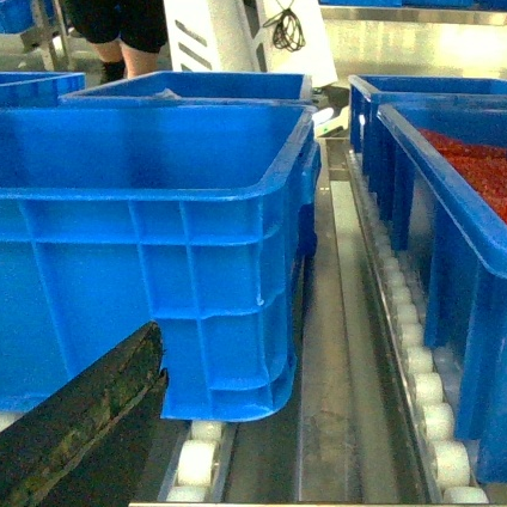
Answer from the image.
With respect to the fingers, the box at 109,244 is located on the left.
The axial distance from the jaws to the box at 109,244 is 15.1 cm.
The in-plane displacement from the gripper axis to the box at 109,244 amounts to 13.0 cm to the left and 7.3 cm down.
